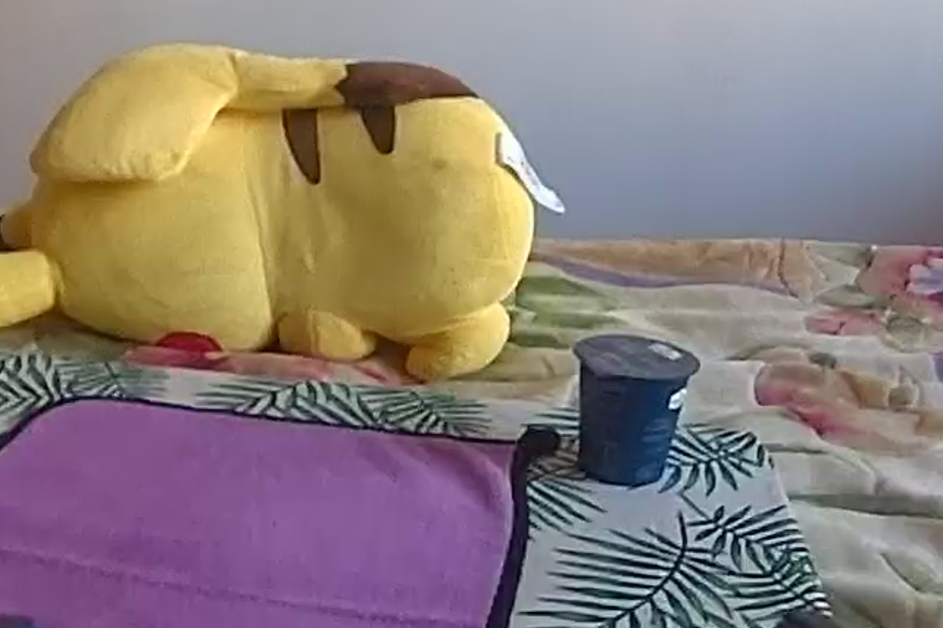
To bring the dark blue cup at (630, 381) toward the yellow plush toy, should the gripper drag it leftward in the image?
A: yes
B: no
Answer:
A: yes
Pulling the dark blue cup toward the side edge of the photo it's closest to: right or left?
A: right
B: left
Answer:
A: right
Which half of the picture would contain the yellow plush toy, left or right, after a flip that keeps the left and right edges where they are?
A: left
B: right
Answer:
A: left
